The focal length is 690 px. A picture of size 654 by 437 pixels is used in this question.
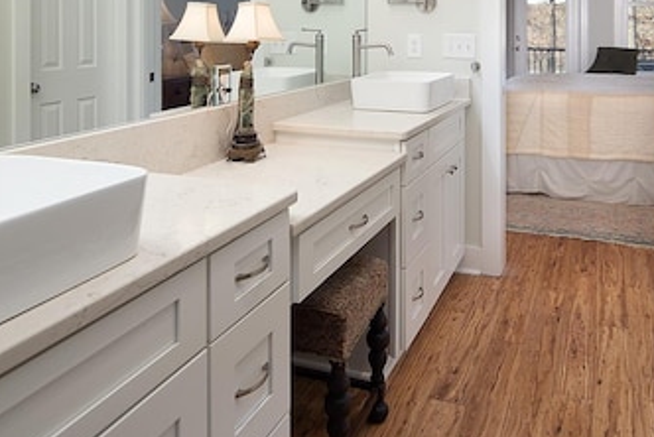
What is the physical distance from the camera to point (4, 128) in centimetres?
146

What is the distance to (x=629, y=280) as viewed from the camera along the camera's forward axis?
11.1 feet

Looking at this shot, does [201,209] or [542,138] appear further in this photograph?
[542,138]

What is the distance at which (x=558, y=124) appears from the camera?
15.2ft

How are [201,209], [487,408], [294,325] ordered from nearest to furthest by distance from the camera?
1. [201,209]
2. [294,325]
3. [487,408]

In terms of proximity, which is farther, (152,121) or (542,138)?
(542,138)

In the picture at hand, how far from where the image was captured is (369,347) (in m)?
2.23

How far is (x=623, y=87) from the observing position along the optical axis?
499cm

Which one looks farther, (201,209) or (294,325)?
(294,325)

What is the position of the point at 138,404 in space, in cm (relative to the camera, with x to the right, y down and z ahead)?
(-26, 26, 103)

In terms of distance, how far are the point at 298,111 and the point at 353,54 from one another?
0.68 metres

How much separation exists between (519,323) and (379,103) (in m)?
1.11

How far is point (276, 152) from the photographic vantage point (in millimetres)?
2287

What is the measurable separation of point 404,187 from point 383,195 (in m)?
0.24

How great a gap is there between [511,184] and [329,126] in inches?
110

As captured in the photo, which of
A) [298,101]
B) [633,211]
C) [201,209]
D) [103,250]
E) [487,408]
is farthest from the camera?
[633,211]

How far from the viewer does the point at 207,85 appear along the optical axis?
211 cm

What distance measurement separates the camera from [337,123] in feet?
8.23

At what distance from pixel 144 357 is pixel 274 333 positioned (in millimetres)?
434

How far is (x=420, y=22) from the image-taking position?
333 cm

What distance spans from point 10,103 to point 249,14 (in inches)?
37.1

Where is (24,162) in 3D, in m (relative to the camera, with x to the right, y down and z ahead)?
(-0.52, -0.10, 1.26)

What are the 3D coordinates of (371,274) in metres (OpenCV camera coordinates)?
(0.13, 0.16, 2.05)
